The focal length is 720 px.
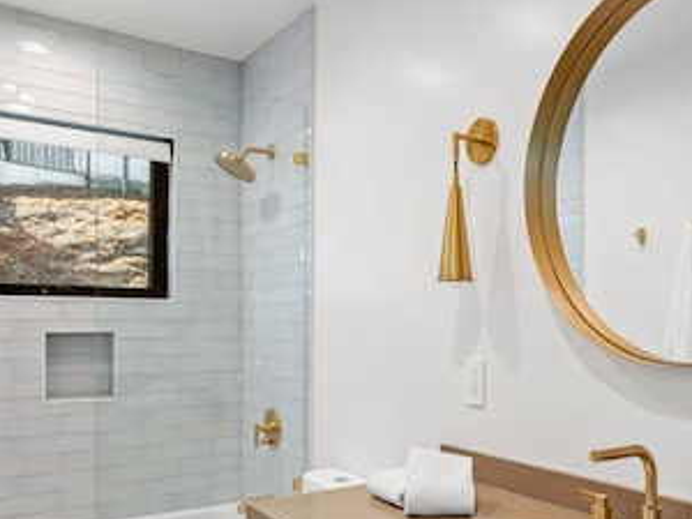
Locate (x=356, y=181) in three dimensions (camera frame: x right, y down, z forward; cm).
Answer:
(5, -26, 252)

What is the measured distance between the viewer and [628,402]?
1413mm

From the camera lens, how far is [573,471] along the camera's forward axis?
5.05ft

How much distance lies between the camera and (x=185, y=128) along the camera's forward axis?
3122mm

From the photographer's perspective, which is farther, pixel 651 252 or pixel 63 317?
pixel 63 317

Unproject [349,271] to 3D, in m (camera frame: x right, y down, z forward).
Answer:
(0.02, 0.04, 2.53)

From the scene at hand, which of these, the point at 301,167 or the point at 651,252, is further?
the point at 301,167

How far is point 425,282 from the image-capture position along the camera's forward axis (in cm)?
212

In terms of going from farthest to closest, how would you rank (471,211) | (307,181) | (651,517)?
(307,181) > (471,211) > (651,517)

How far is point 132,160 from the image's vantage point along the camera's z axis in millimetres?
3012

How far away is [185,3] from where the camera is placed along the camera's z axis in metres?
3.06

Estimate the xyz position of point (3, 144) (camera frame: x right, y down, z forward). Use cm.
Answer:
(-133, -45, 325)

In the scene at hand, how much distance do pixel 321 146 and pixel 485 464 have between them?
1435 mm

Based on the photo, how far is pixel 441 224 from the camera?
2.07 meters

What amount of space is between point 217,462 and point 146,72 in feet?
5.82

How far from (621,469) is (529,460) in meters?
0.29

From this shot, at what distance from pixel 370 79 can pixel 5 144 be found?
5.33ft

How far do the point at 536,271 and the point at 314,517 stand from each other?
2.50 feet

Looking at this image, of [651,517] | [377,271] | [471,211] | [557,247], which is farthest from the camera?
[377,271]

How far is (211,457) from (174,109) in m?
1.47

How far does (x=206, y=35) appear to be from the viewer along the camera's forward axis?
3386 mm

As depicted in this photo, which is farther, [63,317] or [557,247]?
[63,317]

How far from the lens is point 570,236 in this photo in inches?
63.1
